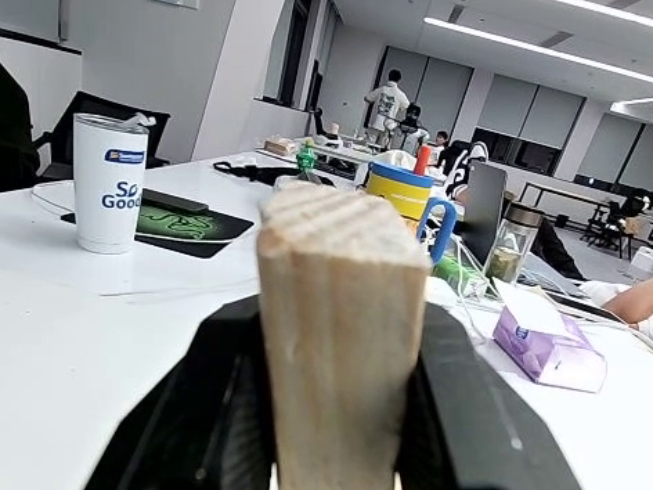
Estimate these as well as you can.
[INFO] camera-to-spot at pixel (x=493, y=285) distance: 31.1 inches.
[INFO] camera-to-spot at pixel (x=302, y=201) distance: 3.0 inches.
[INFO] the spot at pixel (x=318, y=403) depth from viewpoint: 2.7 inches.
